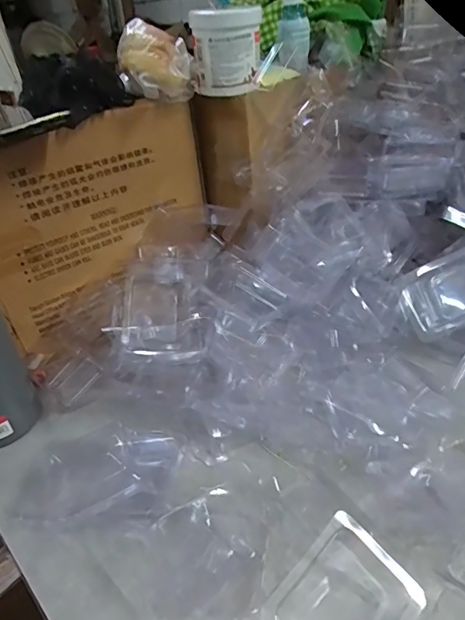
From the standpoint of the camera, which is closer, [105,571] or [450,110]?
[105,571]

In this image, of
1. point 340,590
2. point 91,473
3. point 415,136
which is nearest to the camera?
point 340,590

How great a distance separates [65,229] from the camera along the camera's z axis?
48.6 cm

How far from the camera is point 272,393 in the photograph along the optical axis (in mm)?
437

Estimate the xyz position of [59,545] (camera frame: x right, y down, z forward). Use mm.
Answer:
(-144, 196, 357)

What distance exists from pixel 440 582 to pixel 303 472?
0.422 feet

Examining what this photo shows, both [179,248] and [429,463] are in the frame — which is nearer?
[429,463]

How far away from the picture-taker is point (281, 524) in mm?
354

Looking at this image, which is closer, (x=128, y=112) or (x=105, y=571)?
(x=105, y=571)

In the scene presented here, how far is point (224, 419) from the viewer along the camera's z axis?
1.434 feet

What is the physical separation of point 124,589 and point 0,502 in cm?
15.6

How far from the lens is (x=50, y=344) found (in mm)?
533

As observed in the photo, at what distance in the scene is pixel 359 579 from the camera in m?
0.314

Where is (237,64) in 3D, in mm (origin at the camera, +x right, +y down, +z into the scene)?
(6, -269, 470)

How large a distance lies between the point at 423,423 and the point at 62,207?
44.1 centimetres

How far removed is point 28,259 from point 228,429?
28.9 cm

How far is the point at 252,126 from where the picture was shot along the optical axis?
50.2cm

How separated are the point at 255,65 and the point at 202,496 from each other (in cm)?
45.4

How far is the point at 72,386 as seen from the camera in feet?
1.433

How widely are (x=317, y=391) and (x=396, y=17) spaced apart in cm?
52.9

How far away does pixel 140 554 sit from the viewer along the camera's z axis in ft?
1.108

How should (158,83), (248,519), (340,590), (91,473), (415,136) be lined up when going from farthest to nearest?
(415,136), (158,83), (91,473), (248,519), (340,590)

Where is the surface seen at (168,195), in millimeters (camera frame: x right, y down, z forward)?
(-81, -145, 542)
